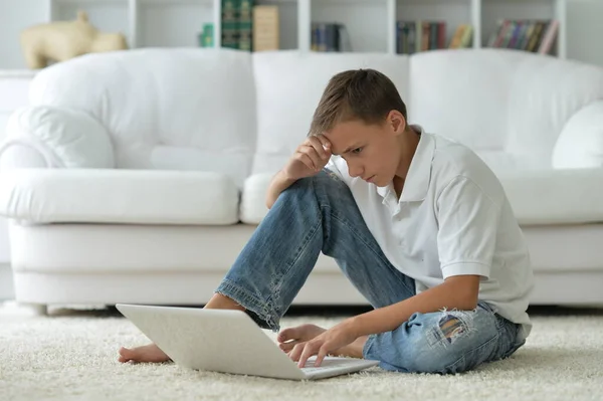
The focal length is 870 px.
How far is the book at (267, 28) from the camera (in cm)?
388.7
